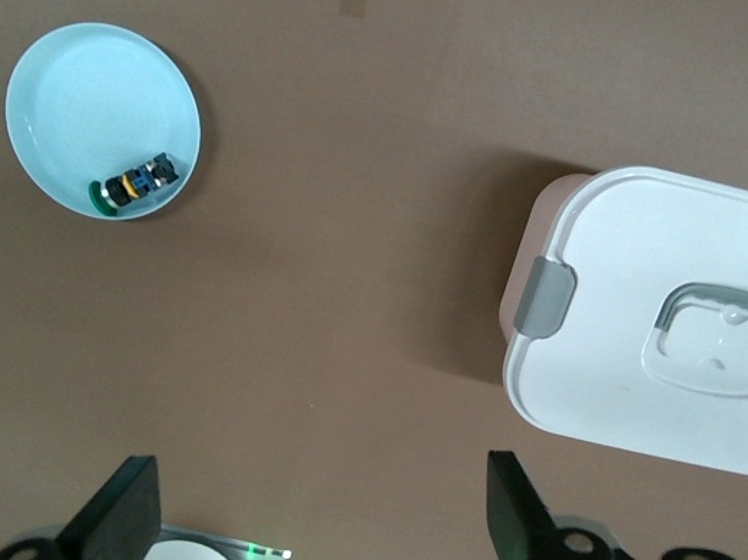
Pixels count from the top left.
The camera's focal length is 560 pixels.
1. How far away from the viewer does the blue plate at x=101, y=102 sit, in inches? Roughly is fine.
It's 21 inches away.
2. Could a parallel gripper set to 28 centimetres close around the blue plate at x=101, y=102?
Yes.
